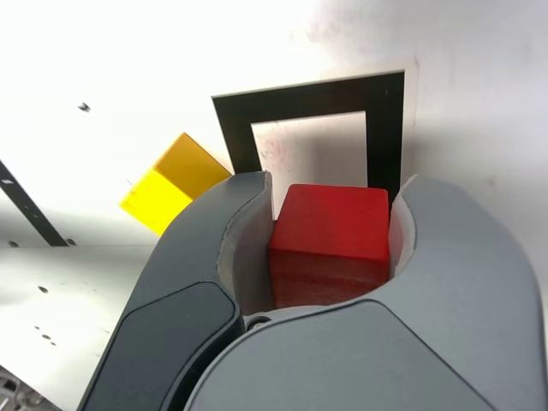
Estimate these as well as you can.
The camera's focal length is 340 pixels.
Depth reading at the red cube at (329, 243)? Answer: 110 mm
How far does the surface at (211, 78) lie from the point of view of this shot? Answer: 174 mm
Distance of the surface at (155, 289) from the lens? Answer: 76 mm
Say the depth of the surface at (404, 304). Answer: 62 mm
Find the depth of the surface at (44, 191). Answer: 249 mm
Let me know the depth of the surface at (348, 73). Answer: 161 mm
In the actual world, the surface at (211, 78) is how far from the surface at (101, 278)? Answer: 231 mm
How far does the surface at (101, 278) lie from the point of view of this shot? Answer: 311 mm
